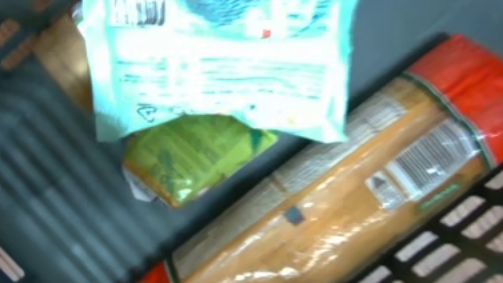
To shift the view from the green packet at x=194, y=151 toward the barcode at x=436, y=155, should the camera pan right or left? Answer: right
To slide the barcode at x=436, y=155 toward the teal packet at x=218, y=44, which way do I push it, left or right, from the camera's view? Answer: left
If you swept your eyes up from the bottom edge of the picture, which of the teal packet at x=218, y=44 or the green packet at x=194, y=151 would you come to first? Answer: the green packet
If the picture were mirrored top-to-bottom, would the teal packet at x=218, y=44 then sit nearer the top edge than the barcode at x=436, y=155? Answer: no
